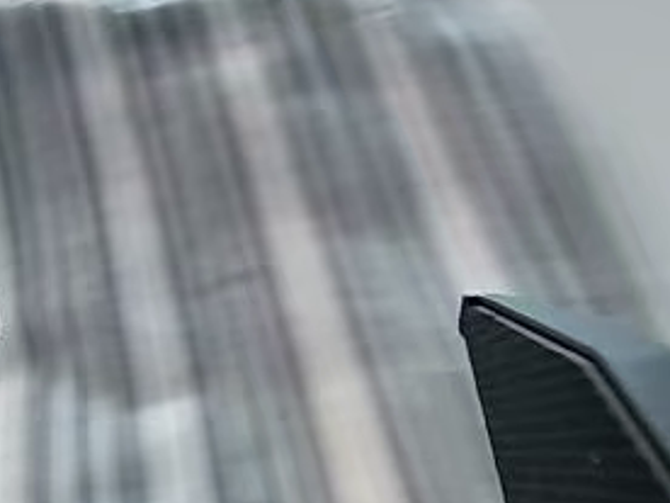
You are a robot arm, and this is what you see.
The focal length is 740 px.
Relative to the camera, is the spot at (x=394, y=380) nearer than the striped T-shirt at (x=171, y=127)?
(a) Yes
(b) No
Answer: a
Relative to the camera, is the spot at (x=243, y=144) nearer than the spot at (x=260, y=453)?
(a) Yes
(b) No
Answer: b
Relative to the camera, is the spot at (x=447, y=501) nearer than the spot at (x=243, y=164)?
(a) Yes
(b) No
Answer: a
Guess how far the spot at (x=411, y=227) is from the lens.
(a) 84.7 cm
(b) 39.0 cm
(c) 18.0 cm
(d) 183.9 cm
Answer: c
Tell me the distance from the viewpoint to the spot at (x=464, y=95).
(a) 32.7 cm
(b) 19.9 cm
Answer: b
